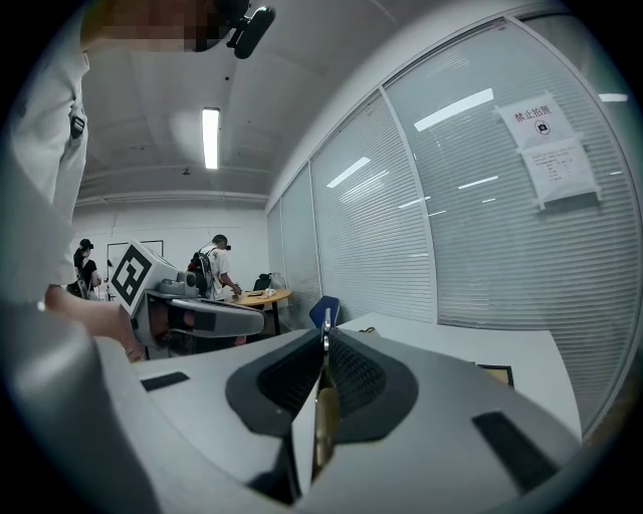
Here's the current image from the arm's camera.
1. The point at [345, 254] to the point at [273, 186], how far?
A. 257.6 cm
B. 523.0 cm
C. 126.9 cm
A
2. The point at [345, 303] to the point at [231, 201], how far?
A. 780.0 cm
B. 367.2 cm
B
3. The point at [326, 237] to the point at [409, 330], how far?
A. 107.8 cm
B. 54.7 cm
A
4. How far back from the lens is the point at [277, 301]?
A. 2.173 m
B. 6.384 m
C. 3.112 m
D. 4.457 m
C
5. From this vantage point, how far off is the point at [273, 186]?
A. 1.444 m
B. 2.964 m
B
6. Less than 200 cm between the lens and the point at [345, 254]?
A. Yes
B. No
A
